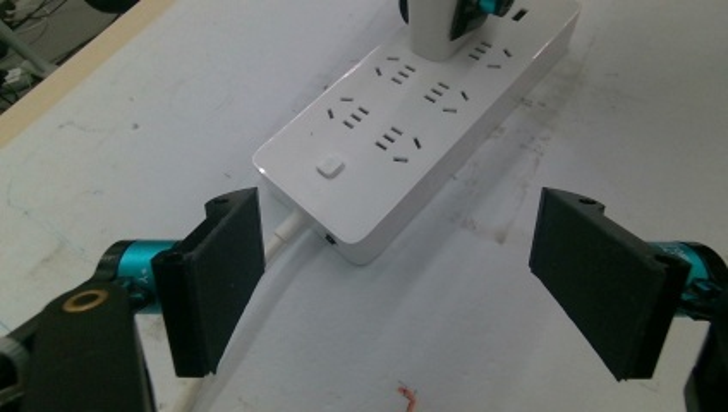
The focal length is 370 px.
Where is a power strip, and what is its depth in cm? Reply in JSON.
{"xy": [359, 160], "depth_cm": 20.0}
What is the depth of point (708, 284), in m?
0.07
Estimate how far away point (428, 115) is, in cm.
20.8
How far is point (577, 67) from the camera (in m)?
0.25
